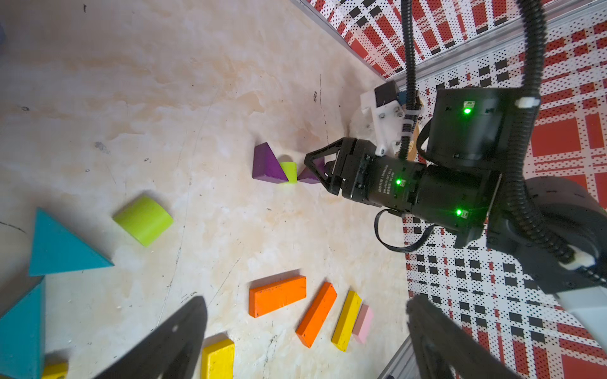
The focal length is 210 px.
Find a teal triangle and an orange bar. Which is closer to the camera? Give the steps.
Teal triangle: at (60, 253), depth ≈ 14.2 cm
Orange bar: at (272, 296), depth ≈ 27.9 cm
Compare the depths: 14.2 < 27.9
Closer: teal triangle
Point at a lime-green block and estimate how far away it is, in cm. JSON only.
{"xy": [144, 219], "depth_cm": 18.7}
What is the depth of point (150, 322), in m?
0.196
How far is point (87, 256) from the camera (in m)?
0.151
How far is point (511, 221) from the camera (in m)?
0.165
